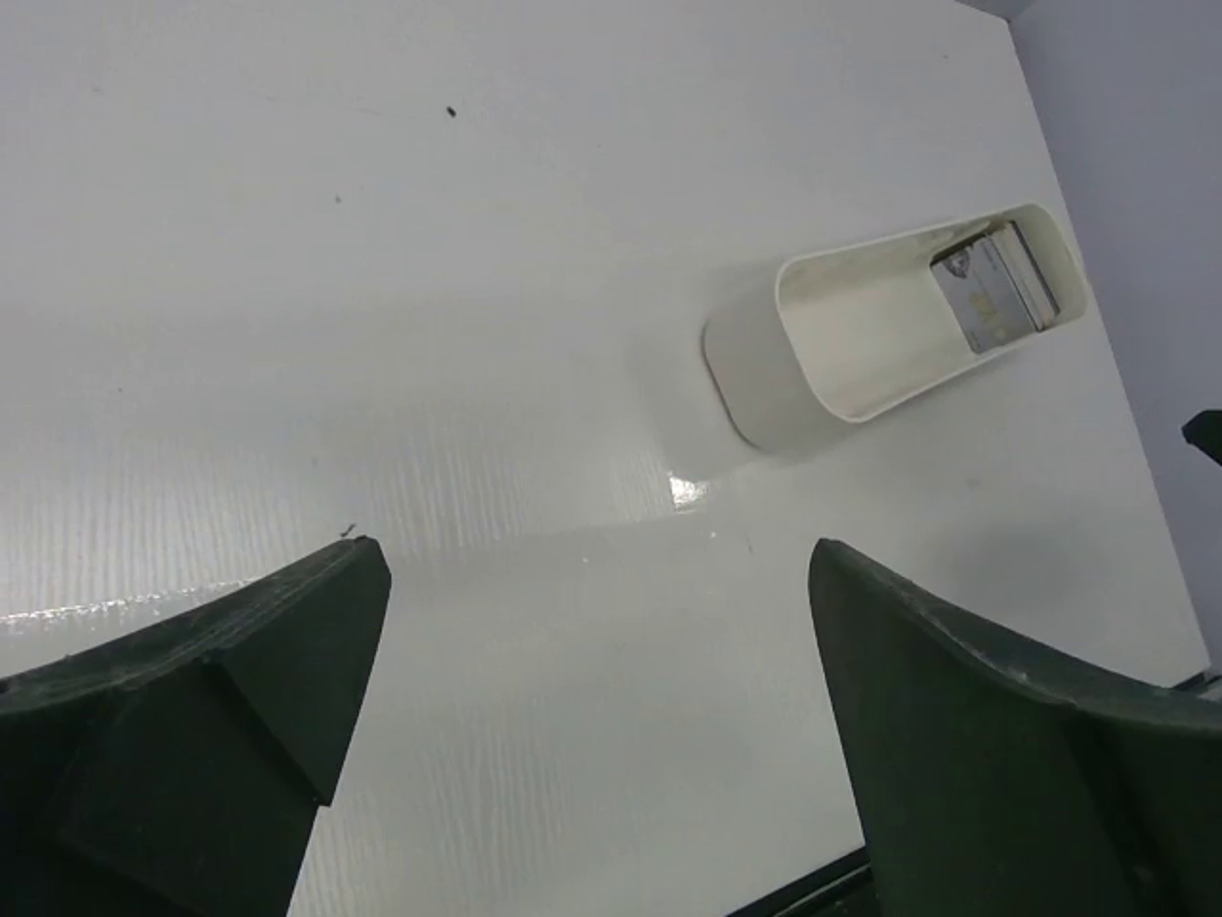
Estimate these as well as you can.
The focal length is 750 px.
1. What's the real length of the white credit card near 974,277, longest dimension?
Somewhere around 87 mm.
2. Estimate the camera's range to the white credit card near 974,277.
Somewhere near 613 mm.
